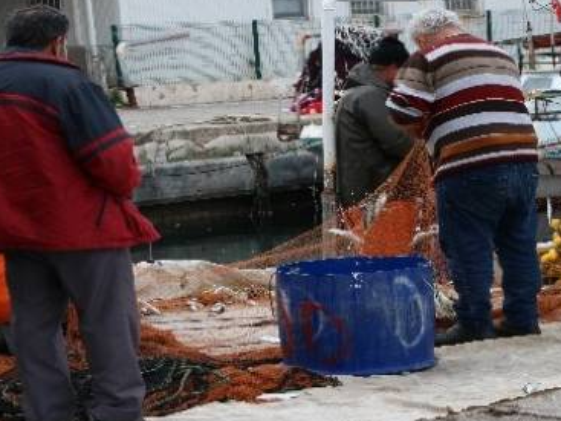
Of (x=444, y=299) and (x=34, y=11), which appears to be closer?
(x=34, y=11)

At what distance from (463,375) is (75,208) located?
2281 mm

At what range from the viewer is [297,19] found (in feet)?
102

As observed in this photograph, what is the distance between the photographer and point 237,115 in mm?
25445

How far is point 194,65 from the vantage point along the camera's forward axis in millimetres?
29409

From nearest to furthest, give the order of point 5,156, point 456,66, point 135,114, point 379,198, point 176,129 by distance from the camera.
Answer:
point 5,156 < point 456,66 < point 379,198 < point 176,129 < point 135,114

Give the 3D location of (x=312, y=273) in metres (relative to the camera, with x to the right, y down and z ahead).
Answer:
(0.16, 0.32, 7.94)

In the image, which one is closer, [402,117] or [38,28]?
[38,28]

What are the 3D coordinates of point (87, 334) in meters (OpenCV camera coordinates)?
(-0.78, 0.50, 6.38)

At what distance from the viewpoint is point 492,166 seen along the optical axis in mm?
8097

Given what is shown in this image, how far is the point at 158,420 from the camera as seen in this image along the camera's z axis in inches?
267

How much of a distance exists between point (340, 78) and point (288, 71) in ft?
40.8

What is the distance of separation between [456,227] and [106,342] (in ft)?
8.23

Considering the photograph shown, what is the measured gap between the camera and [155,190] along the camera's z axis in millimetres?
21797

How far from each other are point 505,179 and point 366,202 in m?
2.42

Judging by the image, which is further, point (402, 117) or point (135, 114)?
point (135, 114)

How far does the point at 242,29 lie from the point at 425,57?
72.1ft

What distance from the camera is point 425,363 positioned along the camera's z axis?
774 cm

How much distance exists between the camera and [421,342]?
303 inches

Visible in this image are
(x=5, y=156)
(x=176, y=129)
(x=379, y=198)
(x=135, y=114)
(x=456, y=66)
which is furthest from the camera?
(x=135, y=114)

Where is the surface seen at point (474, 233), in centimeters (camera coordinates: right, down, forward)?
(101, 12, 818)

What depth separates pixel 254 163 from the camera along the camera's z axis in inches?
889

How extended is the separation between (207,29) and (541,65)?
8.96 m
